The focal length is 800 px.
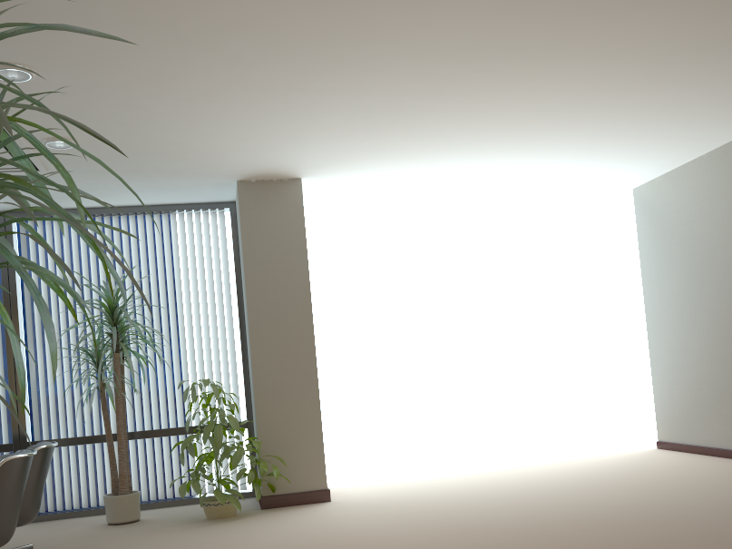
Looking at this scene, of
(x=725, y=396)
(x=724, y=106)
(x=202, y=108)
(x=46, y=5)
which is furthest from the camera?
(x=725, y=396)

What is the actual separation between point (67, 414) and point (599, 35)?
236 inches

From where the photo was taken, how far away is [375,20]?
4463 mm

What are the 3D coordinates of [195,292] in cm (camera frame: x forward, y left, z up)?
(828, 176, -19)

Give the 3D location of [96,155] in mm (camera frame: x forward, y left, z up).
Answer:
(6433, 2119, 926)

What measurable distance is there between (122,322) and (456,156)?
3387 mm

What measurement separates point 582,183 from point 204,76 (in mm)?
5168

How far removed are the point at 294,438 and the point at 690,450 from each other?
14.1ft

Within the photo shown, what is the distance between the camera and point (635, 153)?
25.6 feet

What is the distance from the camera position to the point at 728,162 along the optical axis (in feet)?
25.2

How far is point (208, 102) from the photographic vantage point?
216 inches

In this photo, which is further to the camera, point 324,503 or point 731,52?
point 324,503

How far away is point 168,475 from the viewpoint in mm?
7976

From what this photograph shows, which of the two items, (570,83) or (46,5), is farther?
(570,83)

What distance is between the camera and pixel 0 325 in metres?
7.89

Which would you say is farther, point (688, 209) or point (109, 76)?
point (688, 209)

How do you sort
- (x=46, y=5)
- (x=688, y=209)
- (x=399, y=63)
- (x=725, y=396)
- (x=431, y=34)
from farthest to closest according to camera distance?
(x=688, y=209) > (x=725, y=396) > (x=399, y=63) > (x=431, y=34) > (x=46, y=5)

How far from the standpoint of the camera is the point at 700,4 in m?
4.61

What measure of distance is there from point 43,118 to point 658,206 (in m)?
6.40

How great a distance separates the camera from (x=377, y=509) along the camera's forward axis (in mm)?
6607

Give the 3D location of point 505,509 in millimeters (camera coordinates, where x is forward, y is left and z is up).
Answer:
(6084, -1088, -1827)

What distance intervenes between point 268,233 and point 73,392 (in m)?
2.59

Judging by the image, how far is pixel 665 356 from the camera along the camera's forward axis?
8881mm
